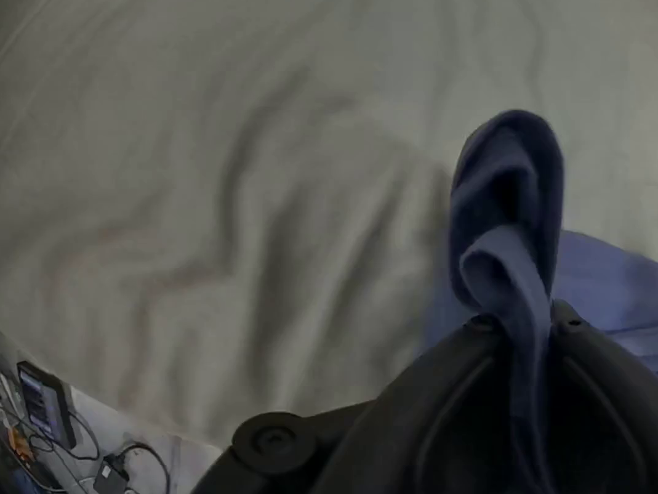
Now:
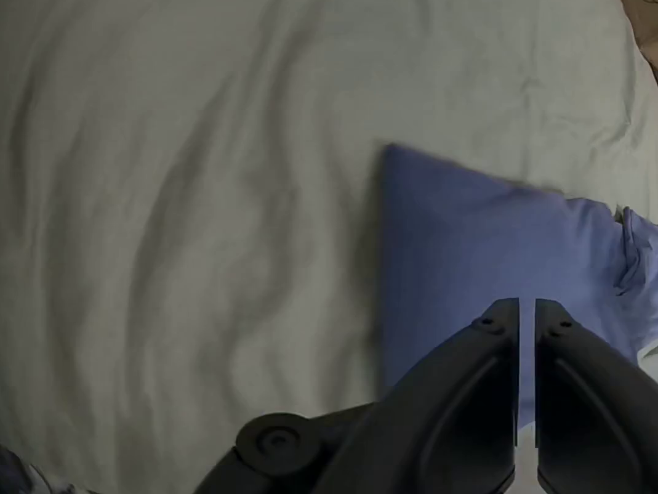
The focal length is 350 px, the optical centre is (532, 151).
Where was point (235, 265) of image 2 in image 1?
[413, 293]
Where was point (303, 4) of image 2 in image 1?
[450, 104]
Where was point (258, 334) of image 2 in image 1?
[423, 338]
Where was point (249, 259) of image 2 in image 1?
[423, 288]
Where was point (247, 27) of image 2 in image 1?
[413, 124]
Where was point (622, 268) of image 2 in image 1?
out of view
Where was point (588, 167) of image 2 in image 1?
out of view
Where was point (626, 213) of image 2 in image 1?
out of view
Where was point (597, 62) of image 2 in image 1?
out of view
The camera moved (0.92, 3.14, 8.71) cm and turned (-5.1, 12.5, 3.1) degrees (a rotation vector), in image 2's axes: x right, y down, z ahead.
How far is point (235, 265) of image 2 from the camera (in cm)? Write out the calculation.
In image 1: (413, 293)
Lens distortion: too large to triangulate
Estimated depth: about 10.9 cm
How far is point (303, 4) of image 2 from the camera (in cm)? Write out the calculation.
In image 1: (450, 104)
Lens distortion: too large to triangulate
Estimated depth: about 17.2 cm
